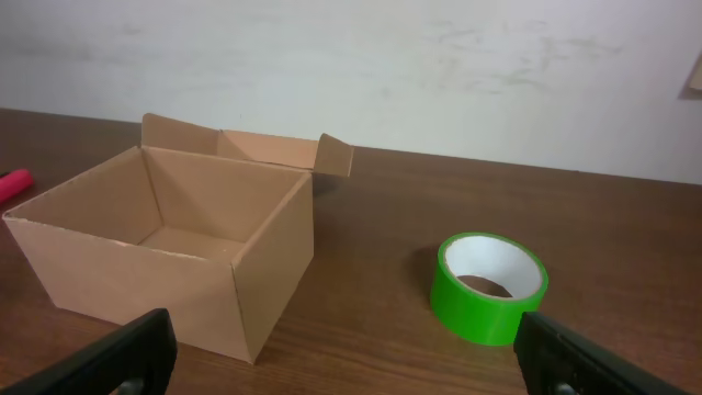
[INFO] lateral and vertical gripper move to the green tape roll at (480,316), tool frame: right: 10.3 cm / down: 12.9 cm
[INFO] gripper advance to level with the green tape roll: 14.2 cm
